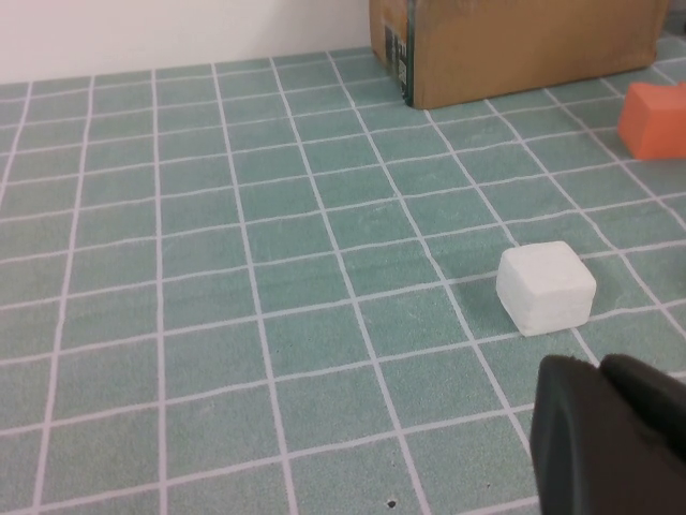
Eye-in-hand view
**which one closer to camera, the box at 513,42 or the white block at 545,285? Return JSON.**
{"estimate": "white block"}

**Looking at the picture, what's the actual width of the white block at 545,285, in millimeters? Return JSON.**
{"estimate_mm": 46}

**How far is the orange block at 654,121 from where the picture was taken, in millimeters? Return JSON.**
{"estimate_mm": 411}

